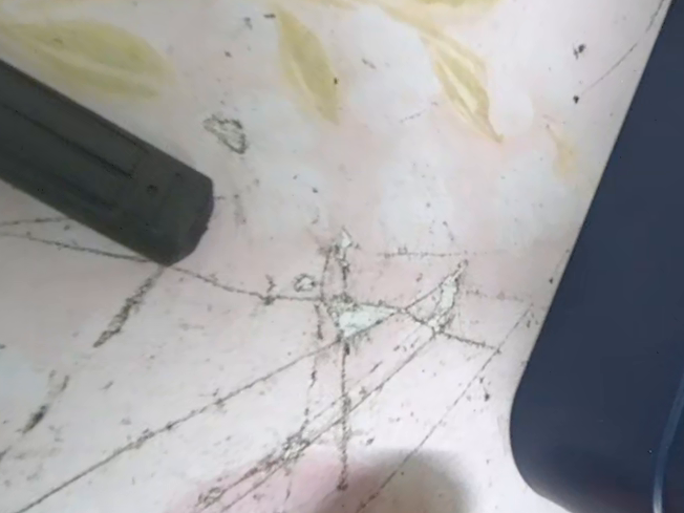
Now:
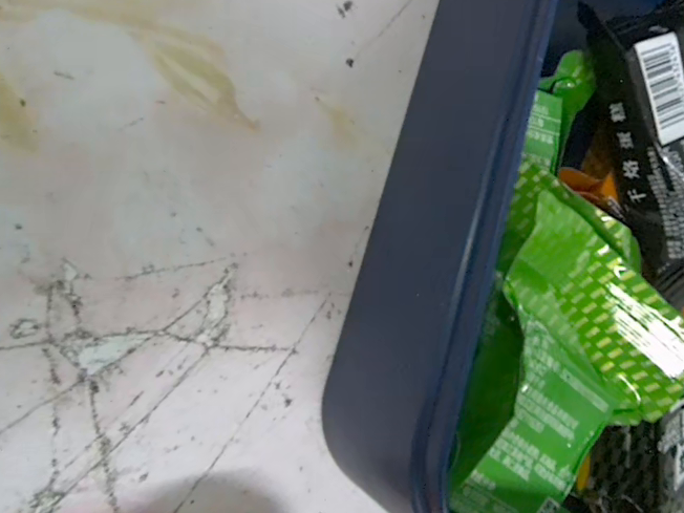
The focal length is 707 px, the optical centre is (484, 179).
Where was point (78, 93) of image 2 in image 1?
[376, 82]
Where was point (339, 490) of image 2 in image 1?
[514, 488]
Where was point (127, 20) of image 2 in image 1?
[422, 26]
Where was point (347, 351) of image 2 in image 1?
[542, 360]
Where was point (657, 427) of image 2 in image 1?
out of view
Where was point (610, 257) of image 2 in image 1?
out of view
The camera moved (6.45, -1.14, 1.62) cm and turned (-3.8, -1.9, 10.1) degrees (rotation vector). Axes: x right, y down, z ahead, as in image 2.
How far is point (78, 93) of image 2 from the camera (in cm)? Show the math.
In image 1: (376, 82)
Lens distortion: small
Without the rotation = (376, 82) rotated by (3.8, 1.9, -10.1) degrees = (379, 53)
Parallax in x = 379 - 78 = 301 px
Pixels from centre = 379 - 484 = -105 px
Depth = (focal length × move right - pixels from centre × move ahead) / parallax = (707 × 6.45 - (-105) × 1.62) / 301 = (4560.15 - (-170.1)) / 301 = 4730.25 / 301 = 15.7 cm
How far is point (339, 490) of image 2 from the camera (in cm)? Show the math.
In image 1: (514, 488)
Lens distortion: small, but non-square pixels can throw off triangulation
Depth ≈ 18.2 cm
